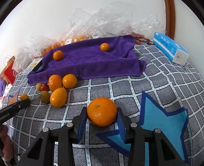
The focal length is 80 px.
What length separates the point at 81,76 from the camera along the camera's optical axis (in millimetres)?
183

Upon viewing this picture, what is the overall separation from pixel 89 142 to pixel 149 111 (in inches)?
3.99

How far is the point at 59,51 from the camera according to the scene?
10.68 inches

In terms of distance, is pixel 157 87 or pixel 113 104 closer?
pixel 113 104

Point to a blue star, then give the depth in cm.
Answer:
(160, 125), 8.9 cm

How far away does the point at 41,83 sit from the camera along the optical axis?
0.18 metres

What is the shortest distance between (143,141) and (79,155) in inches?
3.37

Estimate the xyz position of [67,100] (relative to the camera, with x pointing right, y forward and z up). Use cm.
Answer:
(-6.9, 15.0, -3.3)

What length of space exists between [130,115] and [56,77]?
0.16m

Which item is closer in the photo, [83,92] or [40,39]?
[83,92]

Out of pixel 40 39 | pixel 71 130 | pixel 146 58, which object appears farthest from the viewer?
pixel 40 39

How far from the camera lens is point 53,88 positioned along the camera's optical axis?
0.498 ft

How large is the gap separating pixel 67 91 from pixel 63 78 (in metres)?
0.03

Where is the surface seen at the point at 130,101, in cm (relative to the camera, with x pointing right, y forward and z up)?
(4.8, 13.0, -3.1)

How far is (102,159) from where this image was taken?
7.0 centimetres

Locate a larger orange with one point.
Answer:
[102, 111]

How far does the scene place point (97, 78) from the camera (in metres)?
0.18

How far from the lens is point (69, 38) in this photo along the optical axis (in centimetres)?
39.9

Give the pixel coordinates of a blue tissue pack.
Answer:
[169,47]

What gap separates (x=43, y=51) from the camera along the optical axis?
0.38 metres
